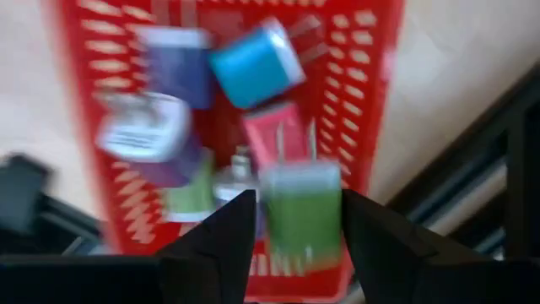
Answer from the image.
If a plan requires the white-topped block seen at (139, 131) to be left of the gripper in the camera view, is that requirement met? yes
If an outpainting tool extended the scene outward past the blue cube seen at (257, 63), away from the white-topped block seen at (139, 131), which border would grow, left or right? right
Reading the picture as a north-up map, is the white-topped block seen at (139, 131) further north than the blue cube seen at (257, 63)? no
